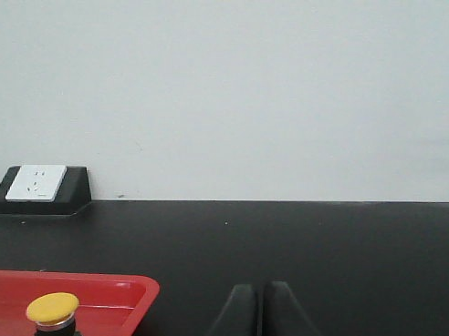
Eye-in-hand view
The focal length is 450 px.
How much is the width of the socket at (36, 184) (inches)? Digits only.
3.5

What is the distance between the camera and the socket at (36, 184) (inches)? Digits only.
32.9

